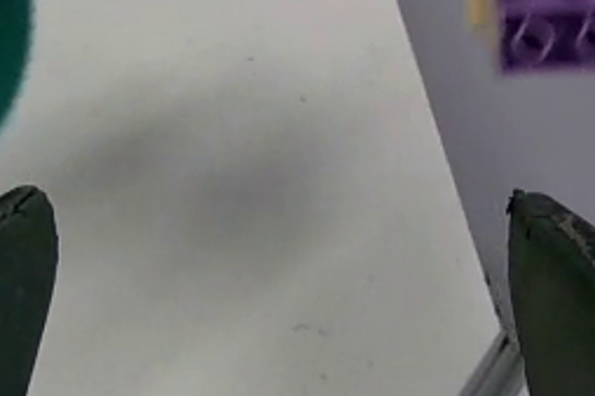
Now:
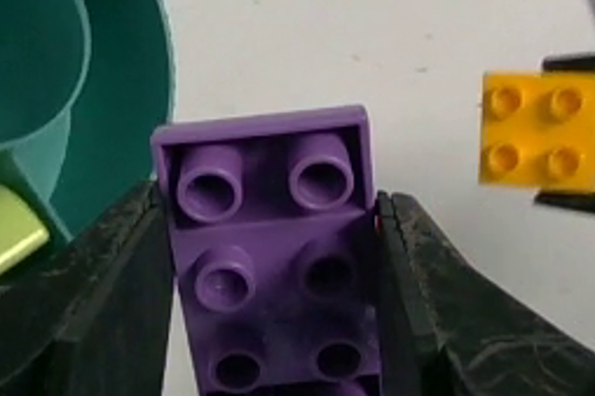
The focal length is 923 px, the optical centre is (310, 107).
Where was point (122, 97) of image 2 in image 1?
out of view
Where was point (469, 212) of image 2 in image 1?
[287, 196]
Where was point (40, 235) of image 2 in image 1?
out of view
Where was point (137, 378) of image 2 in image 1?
on the gripper
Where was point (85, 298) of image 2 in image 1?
on the gripper
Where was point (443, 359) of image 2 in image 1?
on the gripper
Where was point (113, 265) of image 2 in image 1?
on the gripper
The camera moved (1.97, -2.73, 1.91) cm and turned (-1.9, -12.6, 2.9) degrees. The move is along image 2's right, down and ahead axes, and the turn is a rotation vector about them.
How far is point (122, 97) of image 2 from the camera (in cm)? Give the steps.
Same point in image 1: out of view, so can't triangulate
Depth ≈ 31.5 cm
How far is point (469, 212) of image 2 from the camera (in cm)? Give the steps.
Same point in image 1: (287, 196)
Lens distortion: small
Corrected for the turn = (287, 196) rotated by (1.9, 12.6, -2.9) degrees = (496, 162)
Shift in y = 162 - 212 = -50 px
Pixels from centre = 162 - 107 = 55 px
Depth = (focal length * move down - pixels from centre * move ahead) / shift = (923 * (-2.73) - 55 * 1.91) / (-50) = (-2519.79 - 105.05) / (-50) = -2624.84 / (-50) = 52.5 cm
